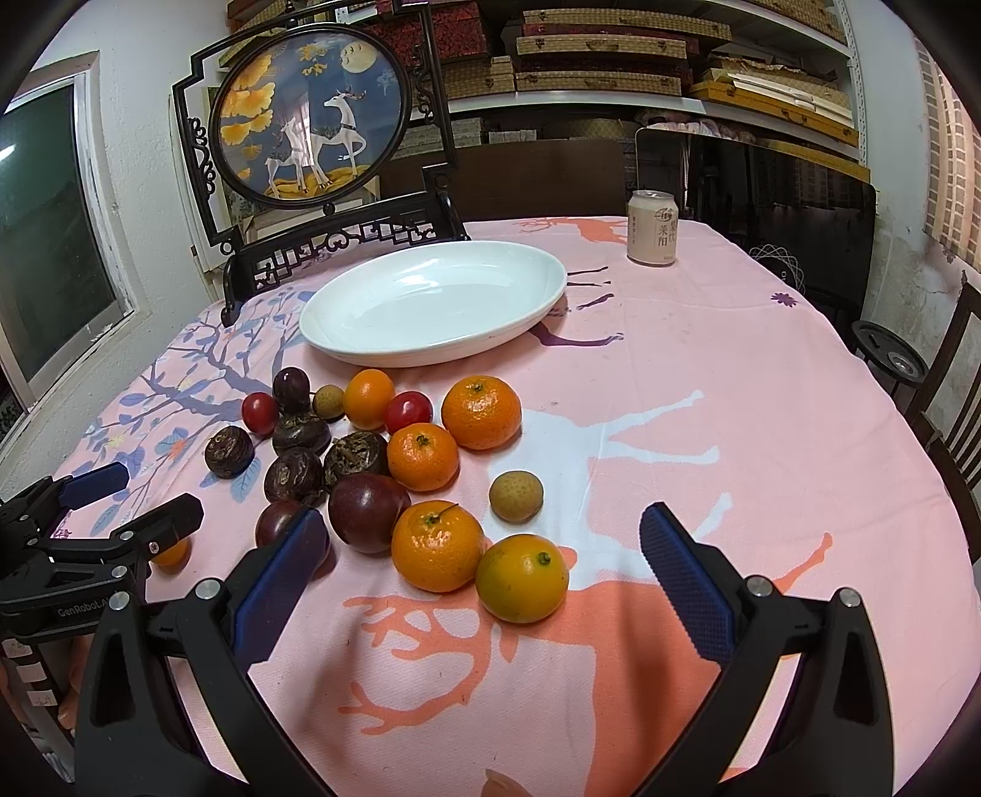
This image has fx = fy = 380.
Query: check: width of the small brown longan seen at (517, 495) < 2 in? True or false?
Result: true
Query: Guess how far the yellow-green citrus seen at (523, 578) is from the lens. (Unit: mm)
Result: 123 mm, roughly.
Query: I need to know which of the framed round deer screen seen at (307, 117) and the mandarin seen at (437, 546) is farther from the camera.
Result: The framed round deer screen sits farther back.
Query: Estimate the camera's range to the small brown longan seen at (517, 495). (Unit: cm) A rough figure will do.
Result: Close to 17 cm.
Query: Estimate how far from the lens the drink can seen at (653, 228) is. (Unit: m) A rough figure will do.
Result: About 0.39 m.
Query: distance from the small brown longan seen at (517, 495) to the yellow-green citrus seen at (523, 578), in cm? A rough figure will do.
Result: They're about 5 cm apart.
